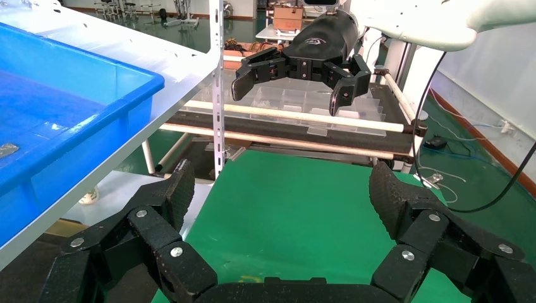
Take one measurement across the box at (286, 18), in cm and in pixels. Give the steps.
Physical size ≈ 27.1 cm
Edges: (274, 18), (302, 19)
Size in the image = √((302 - 274)² + (19 - 18)²) = 28 px
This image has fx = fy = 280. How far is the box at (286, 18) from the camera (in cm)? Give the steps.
Depth = focal length × physical size / size in the image = 280 × 27.1 / 28 = 271.0 cm
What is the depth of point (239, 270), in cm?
51.8
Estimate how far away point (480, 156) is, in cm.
248.7
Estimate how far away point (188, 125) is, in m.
1.072
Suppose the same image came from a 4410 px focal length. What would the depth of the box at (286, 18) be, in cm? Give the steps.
Depth = focal length × physical size / size in the image = 4410 × 27.1 / 28 = 4268.2 cm
